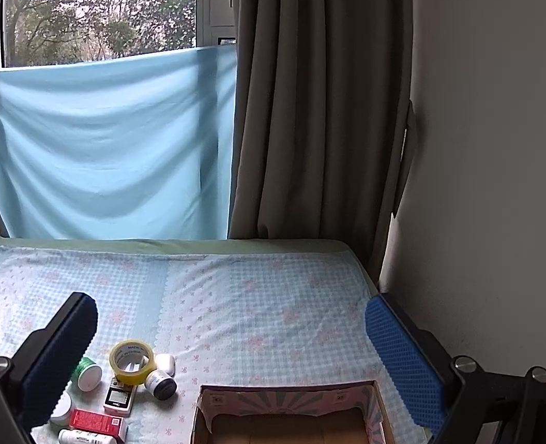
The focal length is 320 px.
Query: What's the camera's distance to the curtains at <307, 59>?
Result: 33.2 in
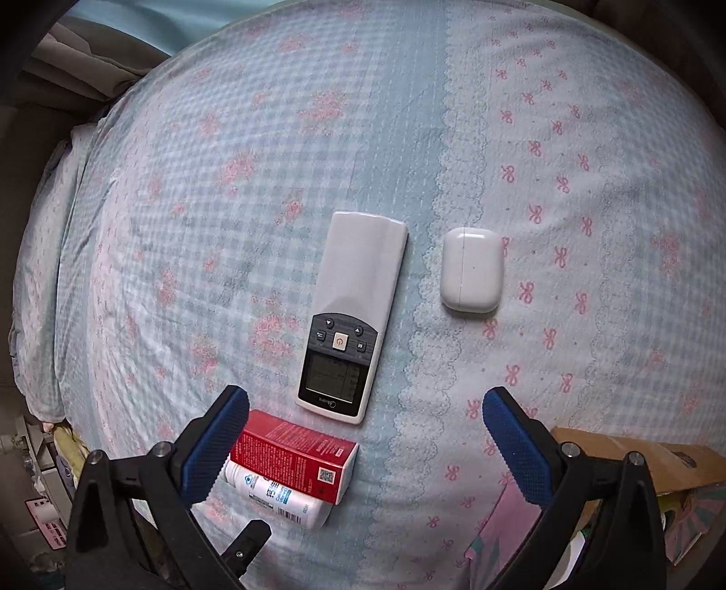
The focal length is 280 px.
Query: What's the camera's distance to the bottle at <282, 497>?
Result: 7.4 in
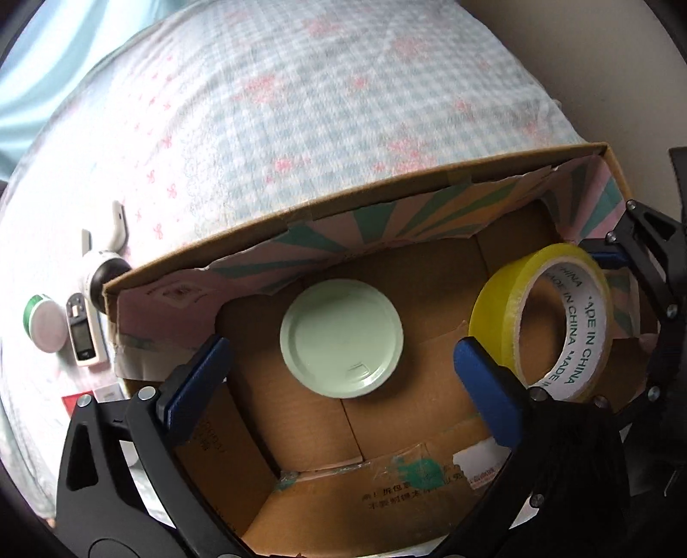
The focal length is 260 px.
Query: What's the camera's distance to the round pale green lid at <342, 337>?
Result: 5.7 in
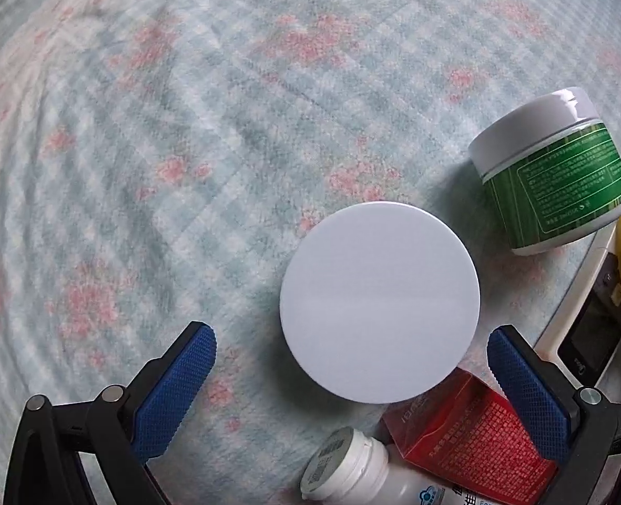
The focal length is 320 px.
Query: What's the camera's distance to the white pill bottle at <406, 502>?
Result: 3.7 in
